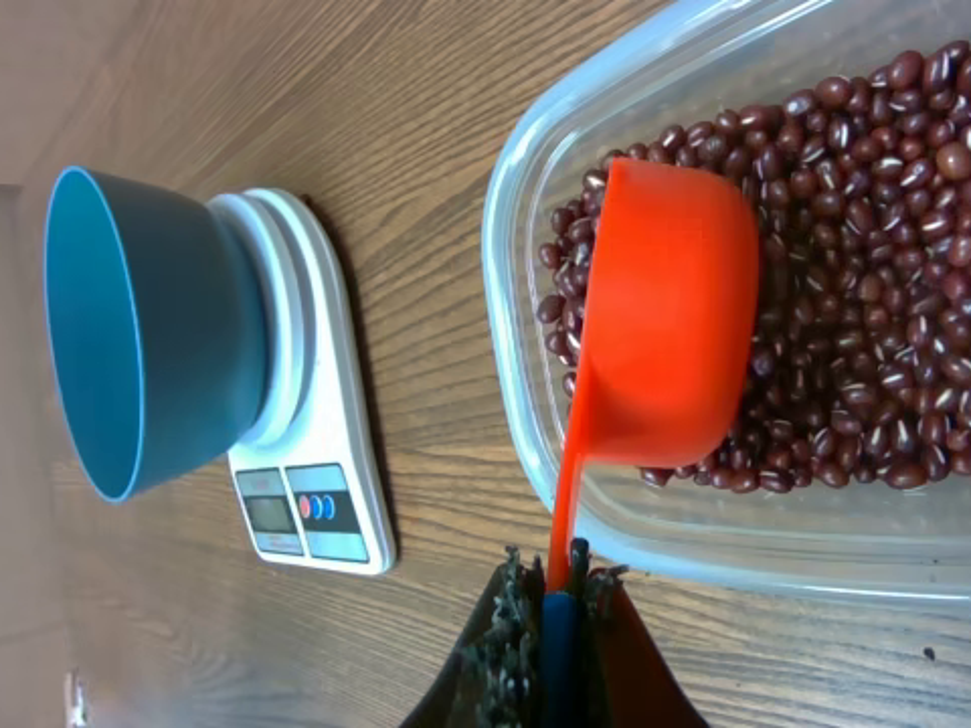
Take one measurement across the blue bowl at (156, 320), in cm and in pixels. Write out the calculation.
Real size ≈ 13.8 cm
Edge pixels: (141, 185), (173, 476)
Size in the image = sqrt((173 - 141)^2 + (476 - 185)^2) = 293 px
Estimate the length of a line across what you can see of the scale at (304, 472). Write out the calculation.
Real size ≈ 21.3 cm
Edge pixels: (252, 191), (324, 568)
Size in the image = sqrt((324 - 252)^2 + (568 - 191)^2) = 384 px
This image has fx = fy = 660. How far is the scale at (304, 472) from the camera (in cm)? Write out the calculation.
Distance = focal length * real size / size in the image = 660 * 21.3 / 384 = 36.6 cm
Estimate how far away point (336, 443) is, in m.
0.335
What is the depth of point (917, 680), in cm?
18.1
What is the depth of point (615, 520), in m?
0.158
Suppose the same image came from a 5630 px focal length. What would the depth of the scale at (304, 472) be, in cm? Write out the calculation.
Distance = focal length * real size / size in the image = 5630 * 21.3 / 384 = 312.3 cm
